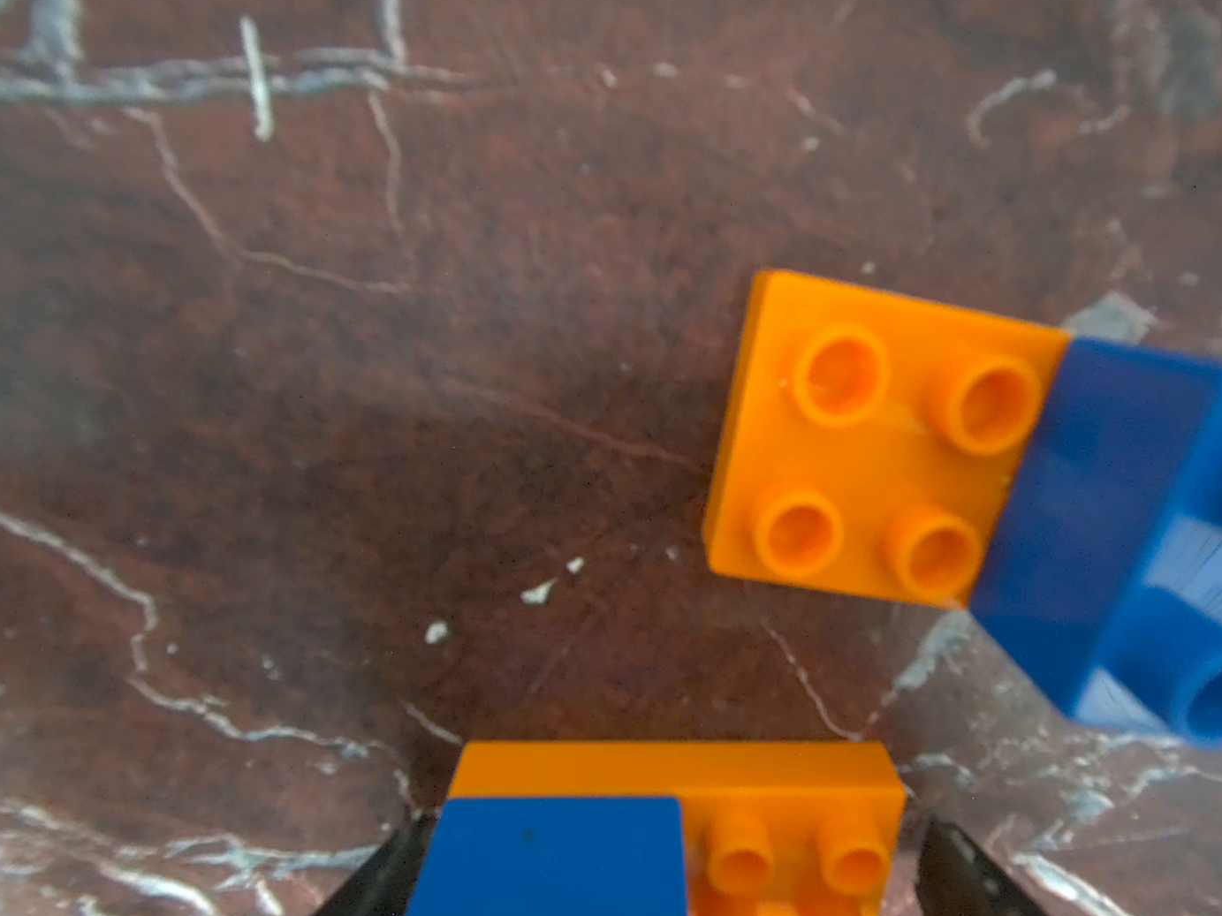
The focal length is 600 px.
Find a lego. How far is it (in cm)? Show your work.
Position in the image: (844, 466)
Edge pixels: (852, 593), (913, 299)
Span in the image = sqrt((913 - 852)^2 + (593 - 299)^2) = 300 px
Real span ≈ 3.1 cm
Depth = focal length * real span / span in the image = 600 * 3.1 / 300 = 6.2 cm
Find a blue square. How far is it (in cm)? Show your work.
Position in the image: (543, 871)
Edge pixels: (421, 874), (685, 871)
Span in the image = sqrt((685 - 421)^2 + (874 - 871)^2) = 264 px
Real span ≈ 3.1 cm
Depth = focal length * real span / span in the image = 600 * 3.1 / 264 = 7.0 cm
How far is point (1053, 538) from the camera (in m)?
0.061
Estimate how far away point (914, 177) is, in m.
0.065
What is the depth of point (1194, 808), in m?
0.101
